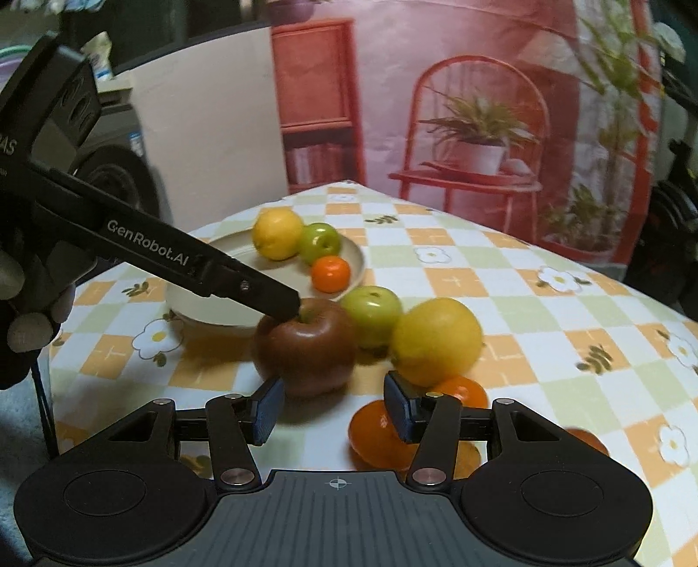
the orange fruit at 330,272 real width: 36 millimetres
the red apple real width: 62 millimetres
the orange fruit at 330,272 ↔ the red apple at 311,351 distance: 124 millimetres
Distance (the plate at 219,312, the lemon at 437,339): 192 millimetres
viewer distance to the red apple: 177 millimetres
